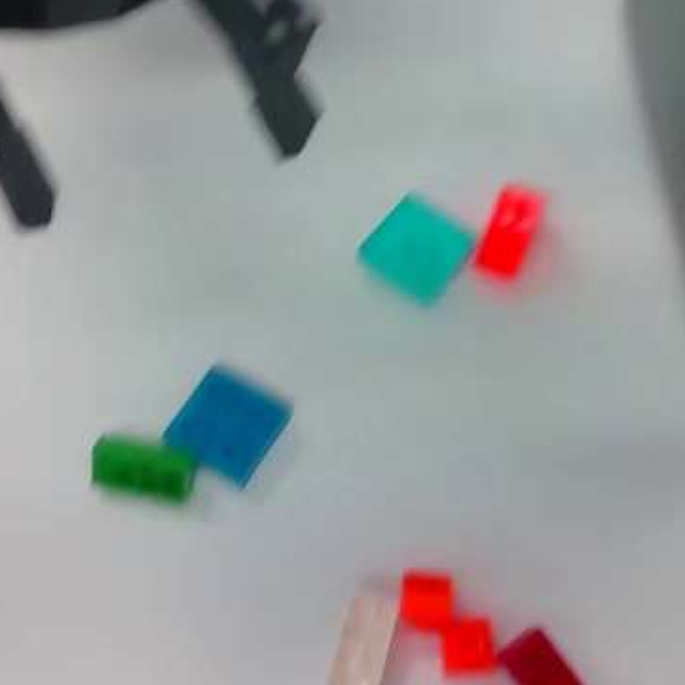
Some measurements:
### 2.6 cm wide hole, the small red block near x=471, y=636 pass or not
Yes.

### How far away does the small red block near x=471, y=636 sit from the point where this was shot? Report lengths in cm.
34.5 cm.

